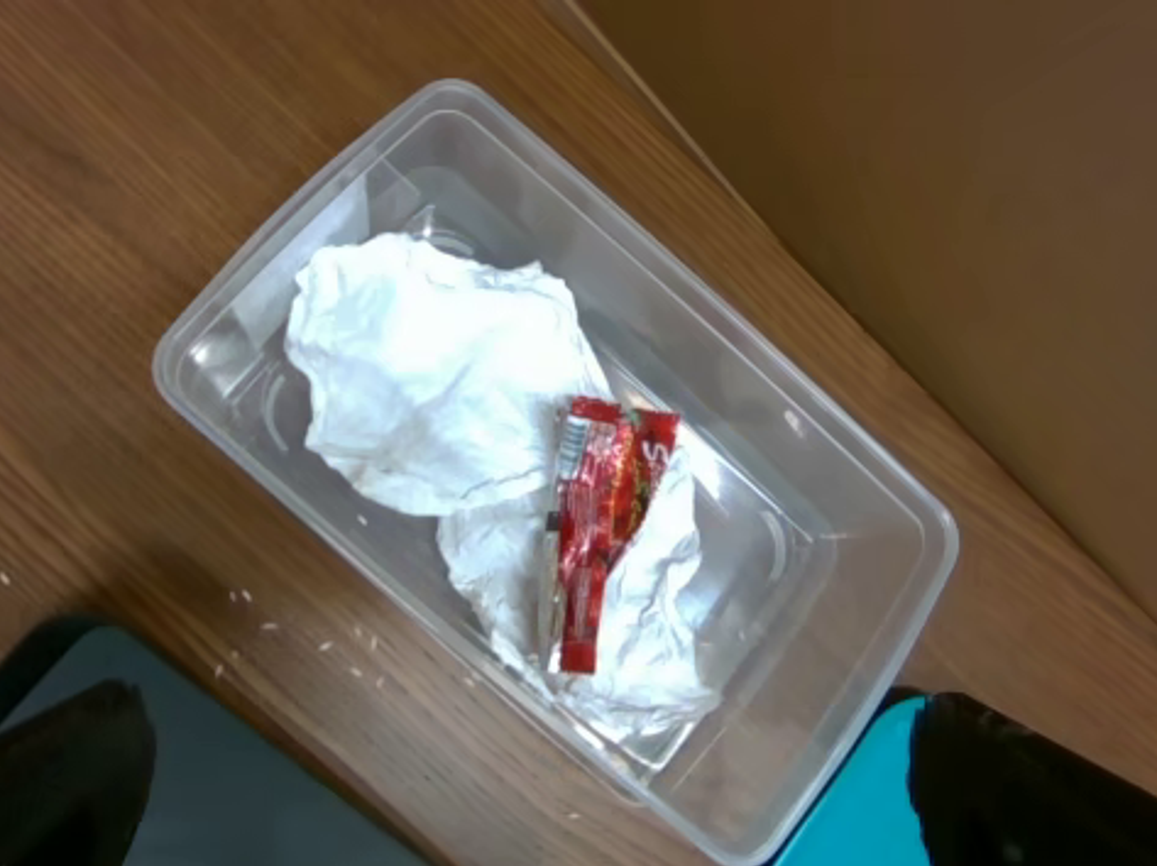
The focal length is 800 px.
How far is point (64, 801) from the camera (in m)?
0.078
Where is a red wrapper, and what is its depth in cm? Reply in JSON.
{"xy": [595, 524], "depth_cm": 39.0}
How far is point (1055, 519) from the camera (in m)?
0.501
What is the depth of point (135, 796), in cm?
9.3
